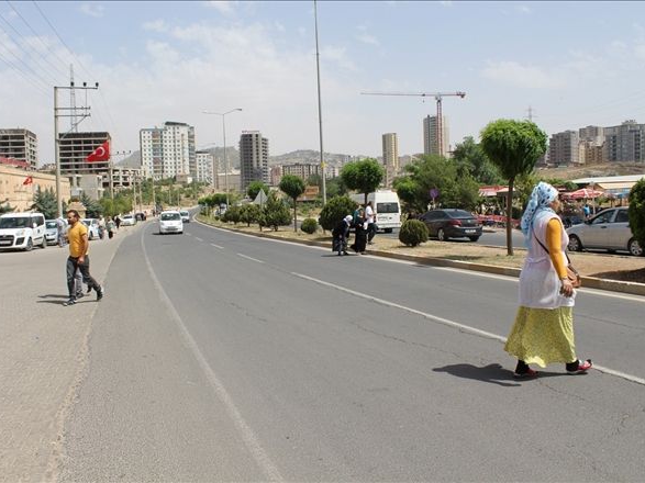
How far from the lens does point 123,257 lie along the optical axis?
25.6m

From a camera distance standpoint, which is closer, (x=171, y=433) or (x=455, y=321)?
(x=171, y=433)

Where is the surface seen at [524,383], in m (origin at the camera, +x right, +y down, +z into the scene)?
(1.88, 1.33, 5.91)

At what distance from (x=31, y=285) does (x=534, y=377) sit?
13.4 m

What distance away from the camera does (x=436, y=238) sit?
30.2 m

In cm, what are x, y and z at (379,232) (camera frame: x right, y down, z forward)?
(379, -62, 4193)

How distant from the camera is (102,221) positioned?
185 ft

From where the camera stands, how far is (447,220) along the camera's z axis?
29140 mm

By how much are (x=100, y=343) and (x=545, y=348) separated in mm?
5781

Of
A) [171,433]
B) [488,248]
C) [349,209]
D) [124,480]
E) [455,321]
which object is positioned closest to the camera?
[124,480]

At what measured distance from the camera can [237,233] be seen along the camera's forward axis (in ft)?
160

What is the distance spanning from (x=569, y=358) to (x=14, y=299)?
37.9ft

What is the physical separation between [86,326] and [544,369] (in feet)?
22.8

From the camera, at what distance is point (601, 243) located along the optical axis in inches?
780

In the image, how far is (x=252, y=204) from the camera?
56.8 meters

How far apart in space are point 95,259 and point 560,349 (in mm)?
22163

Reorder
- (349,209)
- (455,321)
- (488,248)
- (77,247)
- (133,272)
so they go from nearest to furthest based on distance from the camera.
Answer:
(455,321), (77,247), (133,272), (488,248), (349,209)

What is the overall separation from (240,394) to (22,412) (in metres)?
1.98

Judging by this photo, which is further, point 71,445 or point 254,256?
point 254,256

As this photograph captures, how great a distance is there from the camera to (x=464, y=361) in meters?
6.78

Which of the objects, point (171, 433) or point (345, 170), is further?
point (345, 170)

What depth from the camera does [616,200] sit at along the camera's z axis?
54.8 meters

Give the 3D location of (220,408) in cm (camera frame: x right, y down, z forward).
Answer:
(-88, 145, 545)
